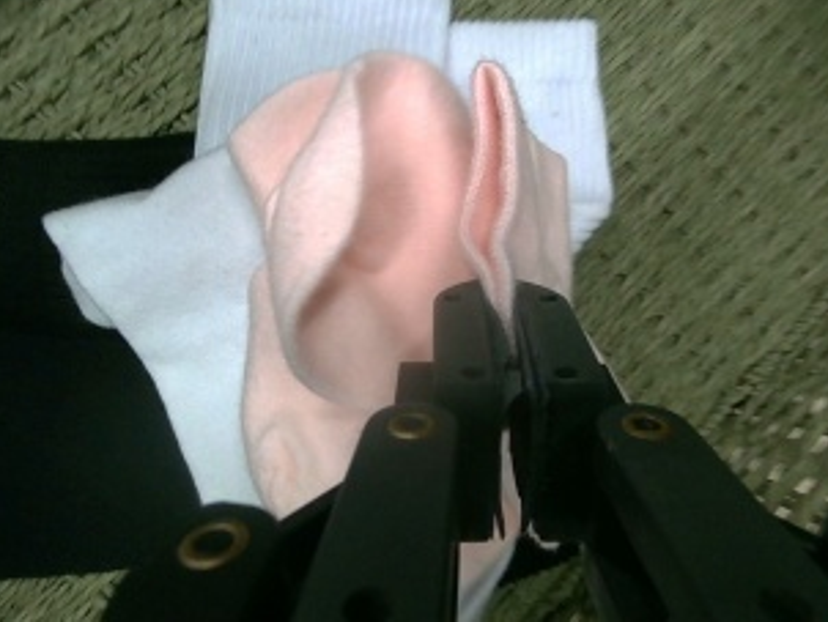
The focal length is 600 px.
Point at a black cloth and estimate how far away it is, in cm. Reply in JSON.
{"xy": [26, 480], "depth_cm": 15.3}
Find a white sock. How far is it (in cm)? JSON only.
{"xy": [546, 50], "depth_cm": 18.4}
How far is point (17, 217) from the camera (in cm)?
15.8
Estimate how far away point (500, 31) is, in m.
0.182
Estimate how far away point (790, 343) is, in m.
0.202
